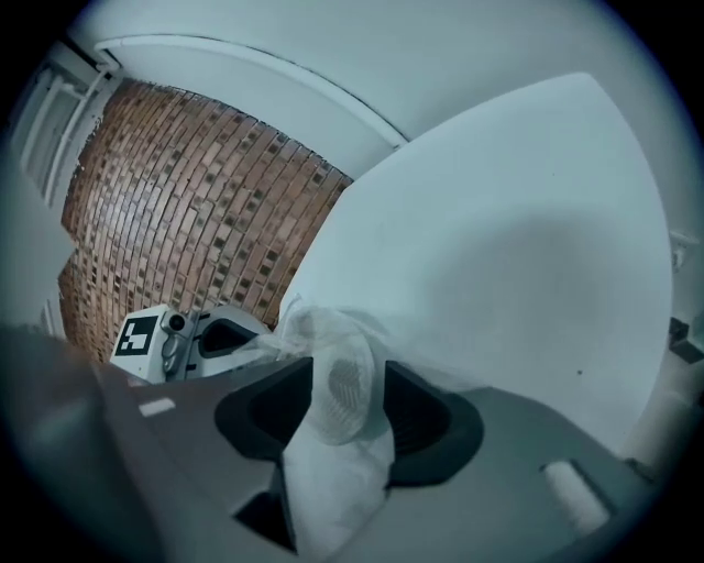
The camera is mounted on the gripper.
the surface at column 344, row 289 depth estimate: 23.1 centimeters
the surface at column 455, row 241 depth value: 11.2 centimeters
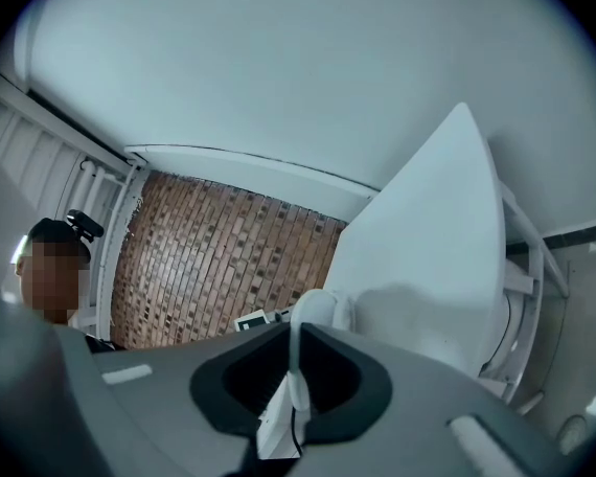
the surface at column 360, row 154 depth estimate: 41.4 centimeters
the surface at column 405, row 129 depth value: 27.5 centimeters
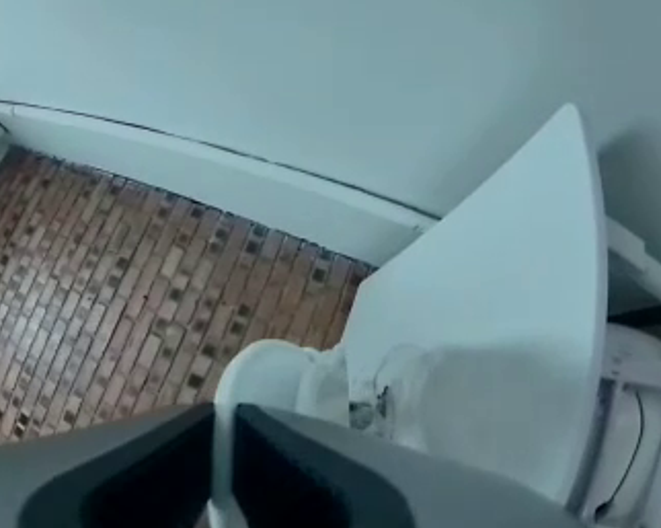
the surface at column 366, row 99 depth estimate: 44.5 centimeters
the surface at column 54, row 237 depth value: 91.2 centimeters
